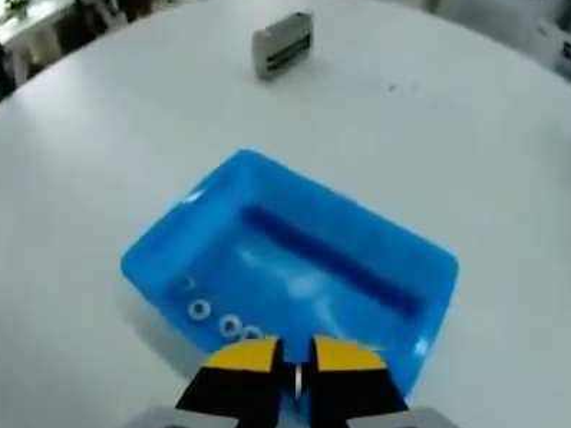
Tell me how far into the scene point <220, 141> sits, measured from the camera.
Estimated at 30.3 cm.
Estimate the distance that separates point <155, 262> and point <220, 141>.
Around 16.2 cm.
How far from the camera would you say point <301, 266> is?
Estimated at 21.8 cm.
Measure the straight-line distance from point <494, 224> to point <399, 194>.
Close to 10.1 cm.
What depth does the camera see point <155, 262> at?
Somewhere near 18.2 cm.
I need to know if point <494, 224> is closer than 10 cm to the camera.
No.
